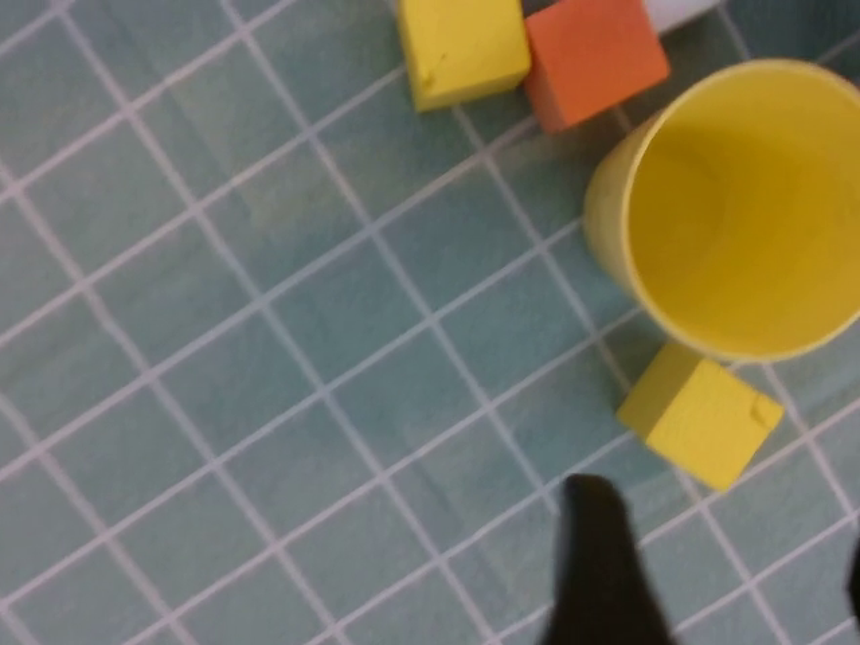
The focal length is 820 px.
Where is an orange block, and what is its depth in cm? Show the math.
Location: (598, 54)
Opposite edges: (525, 80), (651, 25)
Apparent span = sqrt((651 - 525)^2 + (80 - 25)^2) = 137 px
True span: about 4.6 cm
Distance from the camera = focal length * true span / apparent span = 820 * 4.6 / 137 = 27.5 cm
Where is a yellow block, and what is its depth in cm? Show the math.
Location: (696, 415)
Opposite edges: (642, 377), (754, 452)
Apparent span = sqrt((754 - 642)^2 + (452 - 377)^2) = 135 px
True span: about 4.9 cm
Distance from the camera = focal length * true span / apparent span = 820 * 4.9 / 135 = 29.8 cm
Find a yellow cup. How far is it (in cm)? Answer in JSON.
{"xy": [723, 208], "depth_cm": 31.1}
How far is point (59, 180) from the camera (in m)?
0.310
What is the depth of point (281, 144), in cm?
31.1
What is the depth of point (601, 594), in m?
0.082
